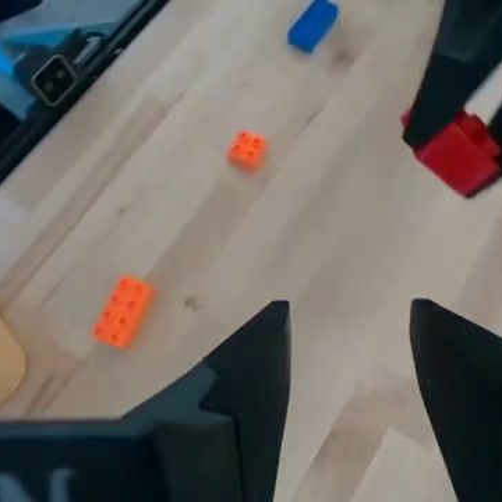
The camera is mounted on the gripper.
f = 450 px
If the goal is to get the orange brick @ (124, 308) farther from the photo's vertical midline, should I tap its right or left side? right
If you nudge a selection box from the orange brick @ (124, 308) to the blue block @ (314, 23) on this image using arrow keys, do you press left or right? right
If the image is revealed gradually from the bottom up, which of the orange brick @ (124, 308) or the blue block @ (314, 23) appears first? the orange brick
